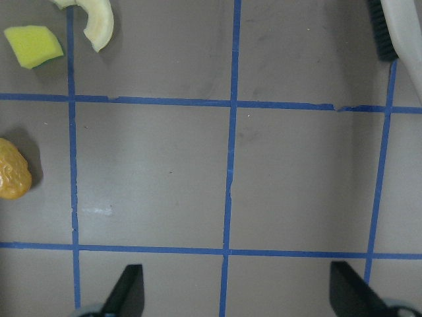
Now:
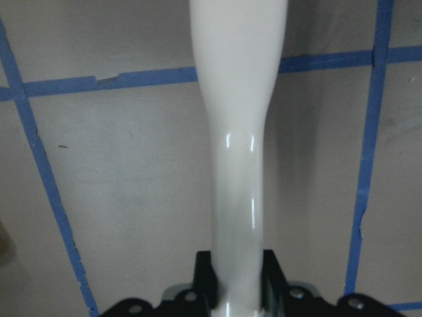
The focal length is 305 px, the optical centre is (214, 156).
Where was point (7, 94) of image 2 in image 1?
[66, 98]
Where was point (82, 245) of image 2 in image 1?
[80, 184]
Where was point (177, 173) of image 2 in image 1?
[138, 148]
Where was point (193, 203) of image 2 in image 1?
[143, 166]
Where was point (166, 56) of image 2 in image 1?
[140, 91]
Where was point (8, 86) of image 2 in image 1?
[68, 95]
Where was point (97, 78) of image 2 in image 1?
[108, 97]
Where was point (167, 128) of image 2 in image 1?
[136, 124]
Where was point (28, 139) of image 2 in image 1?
[69, 121]
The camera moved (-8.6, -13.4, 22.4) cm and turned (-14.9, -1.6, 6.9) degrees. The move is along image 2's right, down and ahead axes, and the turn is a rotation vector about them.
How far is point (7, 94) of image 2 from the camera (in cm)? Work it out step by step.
Same point in image 1: (66, 98)
Lens distortion: small
Corrected for the turn = (66, 98) rotated by (14.9, 1.6, -6.9) degrees = (54, 31)
Parallax in y = 31 − 94 = -63 px
Pixels from centre = 31 − 156 = -125 px
Depth = (focal length × move down − pixels from centre × move ahead) / parallax = (305 × (-13.4) − (-125) × 22.4) / (-63) = (-4087 − (-2800)) / (-63) = -1287 / (-63) = 20.4 cm
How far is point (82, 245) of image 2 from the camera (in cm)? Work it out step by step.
Same point in image 1: (80, 184)
Lens distortion: small
Corrected for the turn = (80, 184) rotated by (14.9, 1.6, -6.9) degrees = (89, 120)
Parallax in y = 120 − 245 = -125 px
Pixels from centre = 120 − 156 = -36 px
Depth = (focal length × move down − pixels from centre × move ahead) / parallax = (305 × (-13.4) − (-36) × 22.4) / (-125) = (-4087 − (-806.4)) / (-125) = -3280.6 / (-125) = 26.2 cm
